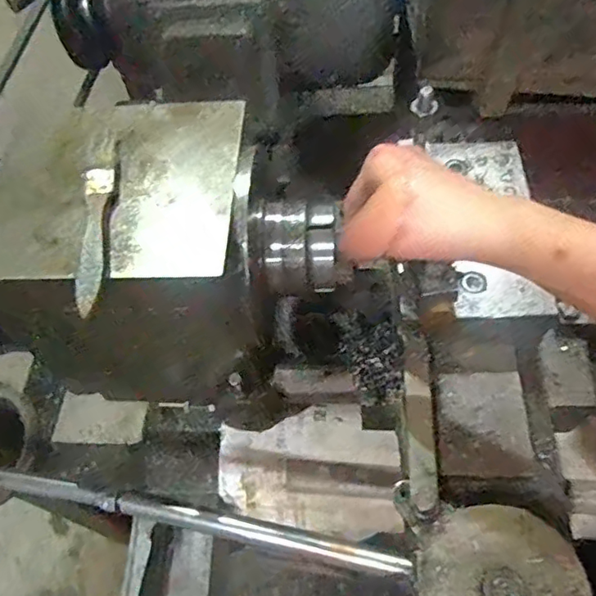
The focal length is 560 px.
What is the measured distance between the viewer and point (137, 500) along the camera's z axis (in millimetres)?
407

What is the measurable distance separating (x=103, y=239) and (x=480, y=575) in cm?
31.5

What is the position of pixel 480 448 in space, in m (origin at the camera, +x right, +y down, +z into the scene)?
(0.130, 0.107, 0.399)

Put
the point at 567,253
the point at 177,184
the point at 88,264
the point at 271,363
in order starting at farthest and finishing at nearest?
the point at 271,363
the point at 177,184
the point at 88,264
the point at 567,253

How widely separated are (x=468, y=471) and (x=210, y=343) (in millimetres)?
230

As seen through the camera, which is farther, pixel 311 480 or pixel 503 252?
pixel 311 480

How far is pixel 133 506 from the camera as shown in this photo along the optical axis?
40.2cm

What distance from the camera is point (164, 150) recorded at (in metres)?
0.388

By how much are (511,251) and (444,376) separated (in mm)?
152

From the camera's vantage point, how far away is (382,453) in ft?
1.770

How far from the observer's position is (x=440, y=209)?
315mm

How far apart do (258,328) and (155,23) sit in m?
0.321

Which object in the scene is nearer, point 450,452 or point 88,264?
point 88,264

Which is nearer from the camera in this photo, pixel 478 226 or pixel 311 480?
pixel 478 226

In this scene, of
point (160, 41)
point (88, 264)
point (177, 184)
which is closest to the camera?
point (88, 264)

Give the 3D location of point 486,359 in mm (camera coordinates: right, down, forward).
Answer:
(147, 48, 436)

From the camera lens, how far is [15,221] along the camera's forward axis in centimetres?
35.4

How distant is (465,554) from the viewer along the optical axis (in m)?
0.358

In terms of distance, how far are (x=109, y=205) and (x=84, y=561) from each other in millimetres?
1165

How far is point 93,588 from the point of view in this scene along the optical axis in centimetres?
124.4

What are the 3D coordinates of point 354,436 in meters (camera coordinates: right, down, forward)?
(0.055, 0.135, 0.545)

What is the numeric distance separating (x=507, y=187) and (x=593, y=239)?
197 mm

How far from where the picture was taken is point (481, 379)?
1.399ft
